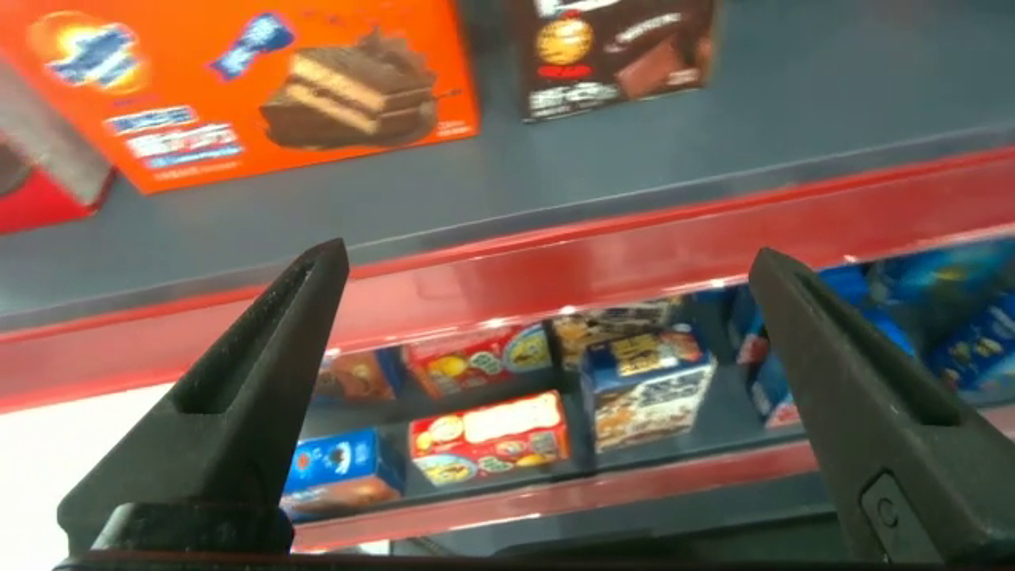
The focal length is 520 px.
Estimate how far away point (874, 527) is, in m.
0.081
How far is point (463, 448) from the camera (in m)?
0.494
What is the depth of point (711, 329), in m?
0.595
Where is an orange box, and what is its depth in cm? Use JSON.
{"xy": [254, 80], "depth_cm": 21.5}
